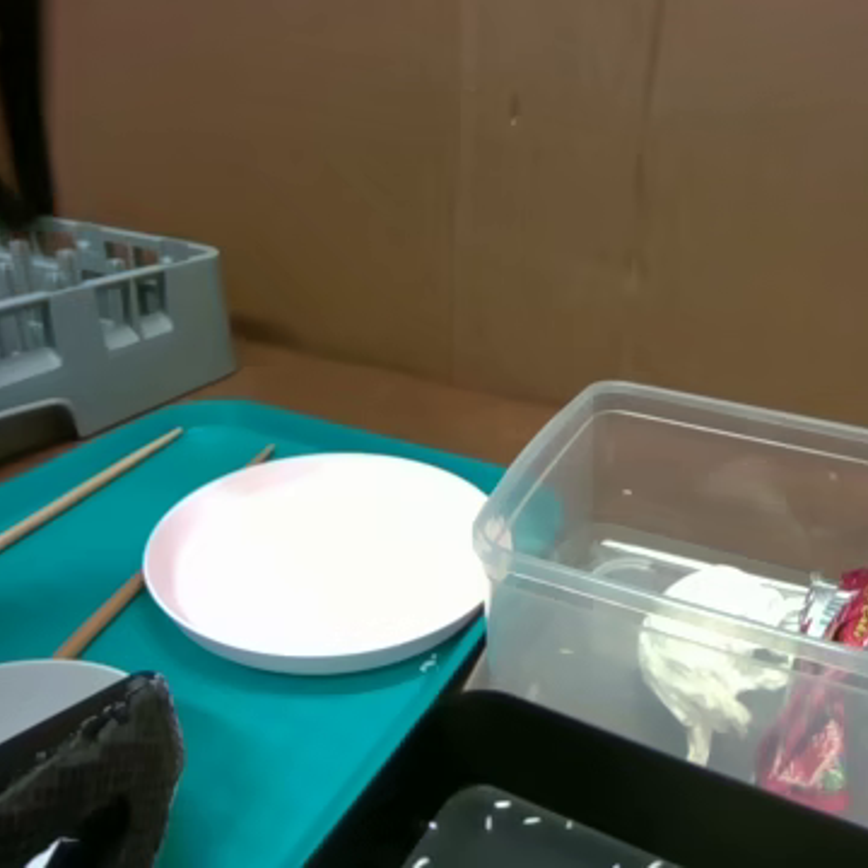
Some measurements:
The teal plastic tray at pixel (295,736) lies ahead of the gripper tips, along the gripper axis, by 16 cm.
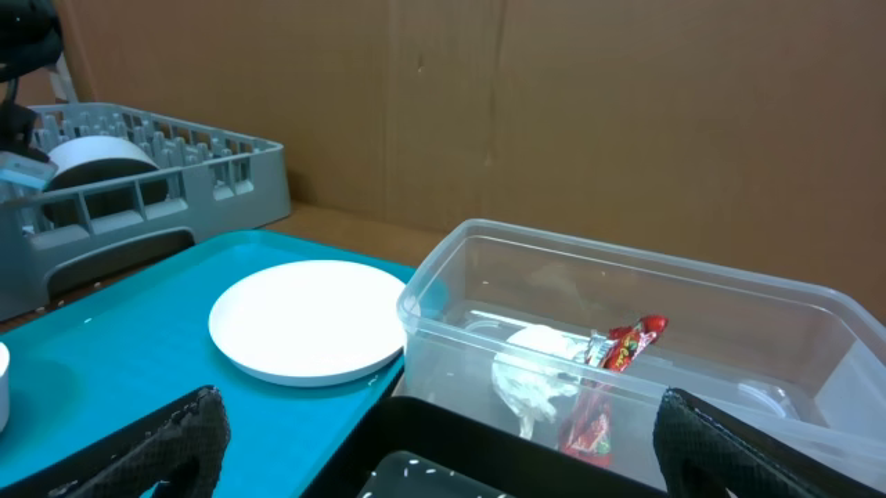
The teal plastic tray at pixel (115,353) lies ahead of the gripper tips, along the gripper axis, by 23 cm.
